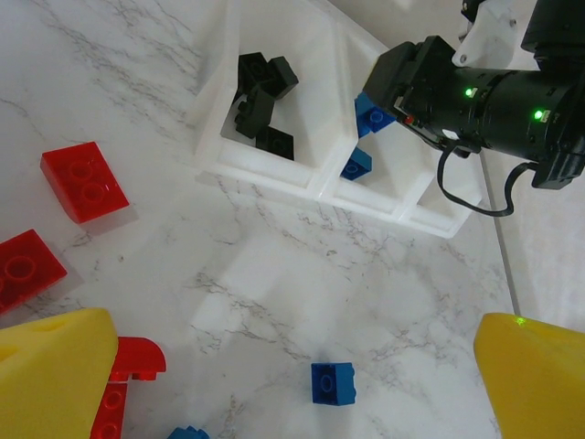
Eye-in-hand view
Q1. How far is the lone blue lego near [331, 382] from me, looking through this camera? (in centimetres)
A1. Close to 29.0 cm.

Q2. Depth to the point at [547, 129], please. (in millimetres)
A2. I'd say 211 mm.

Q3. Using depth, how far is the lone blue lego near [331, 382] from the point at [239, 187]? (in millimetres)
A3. Close to 183 mm.

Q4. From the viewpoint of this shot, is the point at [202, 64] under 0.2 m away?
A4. no

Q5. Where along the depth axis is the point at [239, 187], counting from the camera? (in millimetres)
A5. Somewhere near 323 mm.

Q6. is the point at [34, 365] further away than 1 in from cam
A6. yes

